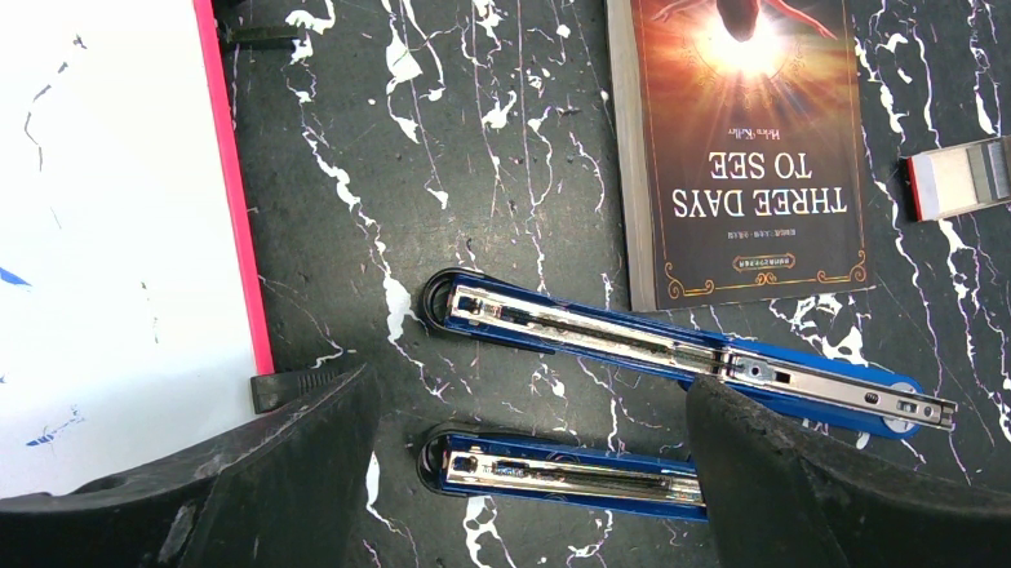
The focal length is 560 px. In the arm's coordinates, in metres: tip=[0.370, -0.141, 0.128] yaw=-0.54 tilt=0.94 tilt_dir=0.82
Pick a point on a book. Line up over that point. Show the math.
Book: at (735, 83)
Going straight down, the gripper lands at: (464, 361)
Error right in the picture ~ 0.133 m
Error up in the picture ~ 0.139 m
Picture right, in the arm's axes = (cos(yaw), sin(yaw)) = (cos(-0.54), sin(-0.54)) = (0.858, -0.514)
Picture up, in the arm's axes = (-sin(yaw), cos(yaw)) = (0.514, 0.858)
Move = error right * picture right + error up * picture up = 0.133 * (0.858, -0.514) + 0.139 * (0.514, 0.858) = (0.186, 0.051) m
Target = tip + move = (0.370, -0.141) + (0.186, 0.051) = (0.556, -0.090) m
Distance to move = sqrt(0.186**2 + 0.051**2) = 0.193 m
Lined up to begin with (within 0.02 m)? 0.193 >= 0.02, so no
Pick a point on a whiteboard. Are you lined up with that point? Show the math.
Whiteboard: at (127, 351)
Going straight down, the gripper lands at: (464, 361)
Error right in the picture ~ -0.110 m
Error up in the picture ~ 0.007 m
Picture right, in the arm's axes = (cos(yaw), sin(yaw)) = (cos(-0.54), sin(-0.54)) = (0.858, -0.514)
Picture up, in the arm's axes = (-sin(yaw), cos(yaw)) = (0.514, 0.858)
Move = error right * picture right + error up * picture up = -0.110 * (0.858, -0.514) + 0.007 * (0.514, 0.858) = (-0.091, 0.063) m
Target = tip + move = (0.370, -0.141) + (-0.091, 0.063) = (0.279, -0.078) m
Distance to move = sqrt((-0.091)**2 + 0.063**2) = 0.111 m
Lined up (within 0.02 m)? 0.111 >= 0.02, so no
